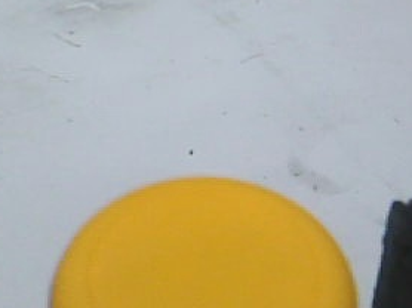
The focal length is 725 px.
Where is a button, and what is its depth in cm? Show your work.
Location: (203, 307)
Edge pixels: (51, 306), (356, 306)
Size in pixels = 356 − 51 = 305 px
Physical size ≈ 4.0 cm
Depth = focal length × physical size / size in pixels = 725 × 4.0 / 305 = 9.5 cm
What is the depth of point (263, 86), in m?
0.234
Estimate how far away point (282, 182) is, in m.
0.203
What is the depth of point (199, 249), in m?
0.099
